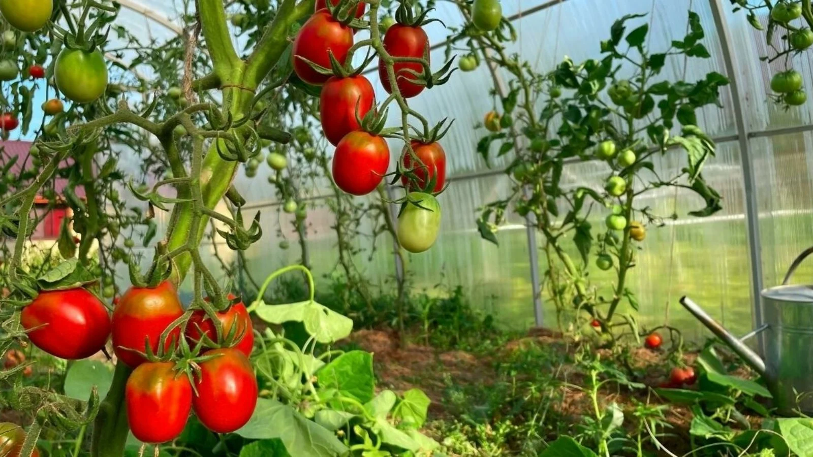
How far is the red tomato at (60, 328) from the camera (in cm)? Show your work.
Endpoints: (20, 323), (110, 323)
True size ≈ 6.6 cm
Apparent size = 110 − 20 = 90 px
Focal length ≈ 610 px
Distance from the camera = focal length × true size ÷ apparent size = 610 × 6.6 ÷ 90 = 44.7 cm
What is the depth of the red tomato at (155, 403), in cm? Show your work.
Endpoints: (159, 361), (159, 444)
True size ≈ 5.7 cm
Apparent size = 444 − 361 = 83 px
Distance from the camera = focal length × true size ÷ apparent size = 610 × 5.7 ÷ 83 = 41.9 cm
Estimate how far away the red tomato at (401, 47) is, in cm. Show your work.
Endpoints: (413, 26), (405, 98)
True size ≈ 6.1 cm
Apparent size = √((413 − 405)² + (98 − 26)²) = 72 px
Distance from the camera = focal length × true size ÷ apparent size = 610 × 6.1 ÷ 72 = 51.7 cm
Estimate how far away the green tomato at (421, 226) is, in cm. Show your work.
Endpoints: (418, 191), (418, 253)
True size ≈ 4.9 cm
Apparent size = 253 − 191 = 62 px
Distance from the camera = focal length × true size ÷ apparent size = 610 × 4.9 ÷ 62 = 48.2 cm
